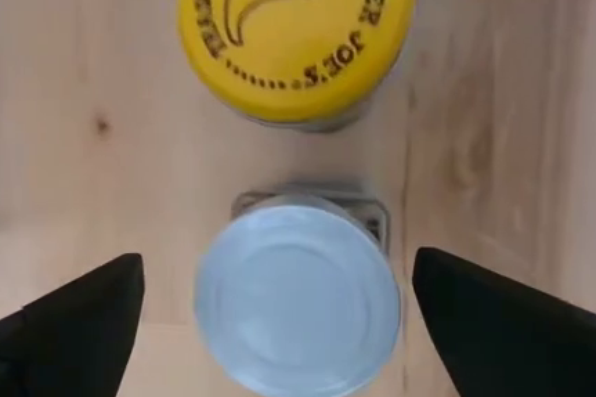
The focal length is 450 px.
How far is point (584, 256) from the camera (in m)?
0.178
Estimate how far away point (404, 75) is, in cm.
18.6
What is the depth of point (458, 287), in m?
0.087
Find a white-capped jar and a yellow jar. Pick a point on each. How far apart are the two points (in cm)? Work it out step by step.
White-capped jar: at (299, 296), depth: about 9.6 cm
Yellow jar: at (295, 28), depth: about 8.7 cm
Offset in the image plane: about 5.4 cm
Depth offset = 9.6 - 8.7 = 0.9 cm
Straight-line distance = sqrt(offset in the image plane^2 + depth offset^2) = sqrt(5.4^2 + 0.9^2) = 5.5 cm
